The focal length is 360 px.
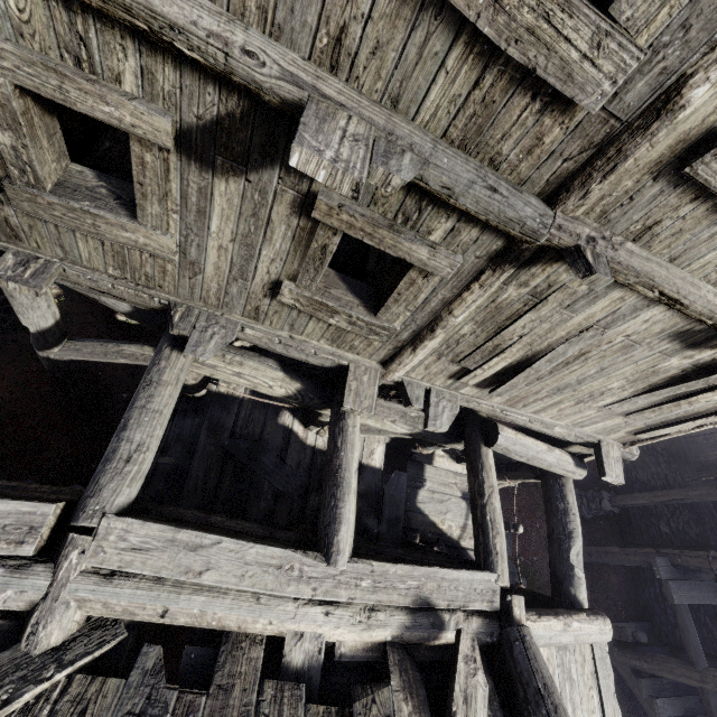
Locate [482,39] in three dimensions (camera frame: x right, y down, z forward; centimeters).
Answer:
(68, -176, 198)

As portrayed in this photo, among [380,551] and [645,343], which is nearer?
[645,343]

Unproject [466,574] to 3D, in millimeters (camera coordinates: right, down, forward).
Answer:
(1272, 2538, 4219)

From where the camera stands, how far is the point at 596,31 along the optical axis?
183 centimetres

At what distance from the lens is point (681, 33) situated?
1.85 m

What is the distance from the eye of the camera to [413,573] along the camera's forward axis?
3971 millimetres

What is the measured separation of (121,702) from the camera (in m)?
2.57

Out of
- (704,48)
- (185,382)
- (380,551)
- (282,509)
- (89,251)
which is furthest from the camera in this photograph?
(282,509)

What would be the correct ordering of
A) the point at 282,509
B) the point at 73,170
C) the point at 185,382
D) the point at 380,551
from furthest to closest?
1. the point at 282,509
2. the point at 185,382
3. the point at 380,551
4. the point at 73,170

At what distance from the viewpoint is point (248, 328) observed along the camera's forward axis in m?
4.40

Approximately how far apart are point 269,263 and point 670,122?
311 cm

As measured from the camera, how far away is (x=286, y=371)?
513cm

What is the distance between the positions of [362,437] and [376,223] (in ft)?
18.1

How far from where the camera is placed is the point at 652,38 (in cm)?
189

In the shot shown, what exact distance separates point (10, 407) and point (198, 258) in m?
7.05

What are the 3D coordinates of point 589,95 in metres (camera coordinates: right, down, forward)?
(1.32, -1.50, 2.04)

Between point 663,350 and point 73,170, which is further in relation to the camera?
point 663,350

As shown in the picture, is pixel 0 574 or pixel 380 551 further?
pixel 380 551

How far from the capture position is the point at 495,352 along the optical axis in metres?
4.20

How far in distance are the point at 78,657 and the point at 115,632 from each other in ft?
0.85

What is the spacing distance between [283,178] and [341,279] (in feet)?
4.59

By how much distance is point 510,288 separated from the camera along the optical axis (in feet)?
11.2

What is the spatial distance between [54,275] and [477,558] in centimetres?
590
